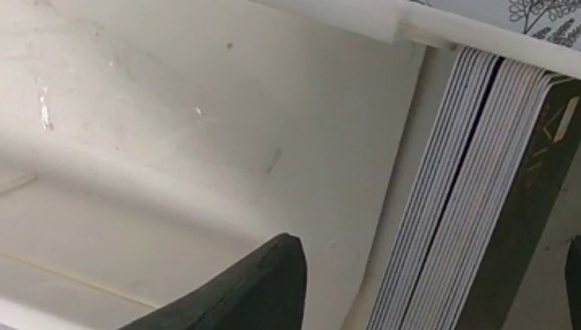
**Question:** How far does pixel (x=429, y=243) lie from the point of view of this shot?
Options: 49 mm | 257 mm | 148 mm | 85 mm
**Answer:** 148 mm

**Question:** the camera and pixel (x=202, y=189) more than 400 mm apart?
Options: Yes | No
**Answer:** No

**Question:** Distance between pixel (x=317, y=194) and pixel (x=202, y=189) please
Options: 67 mm | 36 mm
**Answer:** 36 mm

**Question:** Say the depth of pixel (x=258, y=39).
Options: 330 mm | 75 mm | 123 mm | 201 mm
**Answer:** 201 mm

**Question:** Pixel (x=127, y=0) is how far from pixel (x=26, y=17)?
Options: 33 mm | 66 mm
**Answer:** 33 mm

**Question:** Nearer to camera: pixel (x=26, y=17), or pixel (x=481, y=187)?
Options: pixel (x=26, y=17) | pixel (x=481, y=187)
**Answer:** pixel (x=481, y=187)

